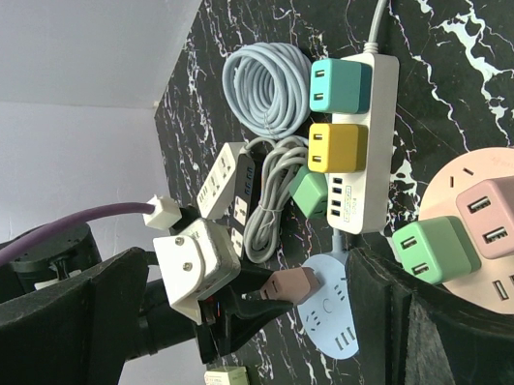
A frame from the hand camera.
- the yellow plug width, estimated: 0.05 m.
